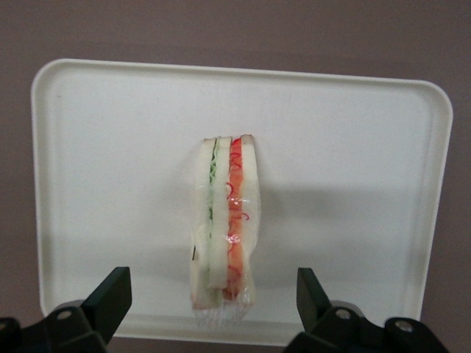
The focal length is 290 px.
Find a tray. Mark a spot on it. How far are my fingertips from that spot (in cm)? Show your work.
Where the fingertips would meet: pixel (216, 271), depth ≈ 16.3 cm
Tray: pixel (350, 147), depth ≈ 26.5 cm
Ahead = object depth - fingertip depth = 26.5 - 16.3 = 10.2 cm
Right of the fingertips ≈ 11.7 cm
Down from the fingertips ≈ -8.3 cm
Straight-line distance = √(ahead² + right² + down²) = √(10.2² + 11.7² + (-8.3)²) = 17.6 cm
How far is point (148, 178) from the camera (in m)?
0.271
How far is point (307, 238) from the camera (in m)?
0.278
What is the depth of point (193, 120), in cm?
26.3
